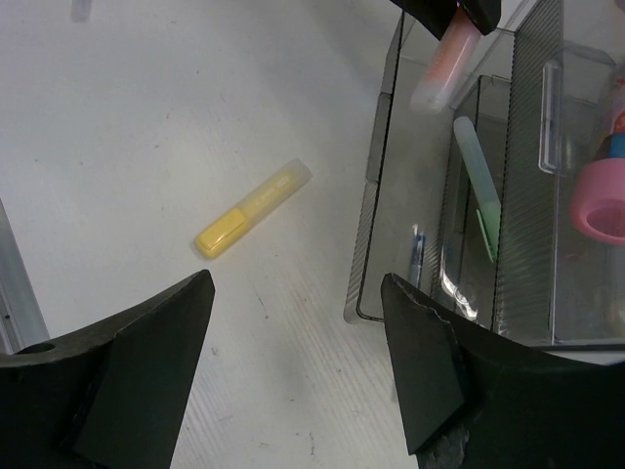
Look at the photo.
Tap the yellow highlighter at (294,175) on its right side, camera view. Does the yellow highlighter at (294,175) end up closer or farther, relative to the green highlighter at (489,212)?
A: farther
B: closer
A
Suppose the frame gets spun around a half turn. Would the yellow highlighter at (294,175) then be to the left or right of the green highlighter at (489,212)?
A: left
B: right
B
